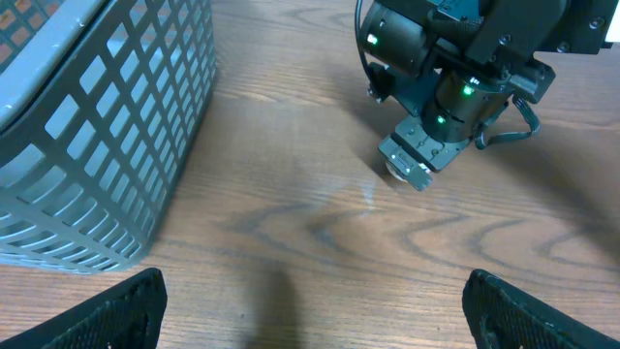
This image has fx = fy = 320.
[INFO] the spot at x=412, y=50/the spot at x=528, y=273 farther from lens: The spot at x=528, y=273.
[INFO] Euclidean distance the spot at x=438, y=153 to the spot at x=483, y=206: 18.7 cm.
[INFO] the spot at x=483, y=206 camera depth: 44.8 cm.
[INFO] the spot at x=201, y=96 minus the spot at x=438, y=153 depth: 12.1 cm.
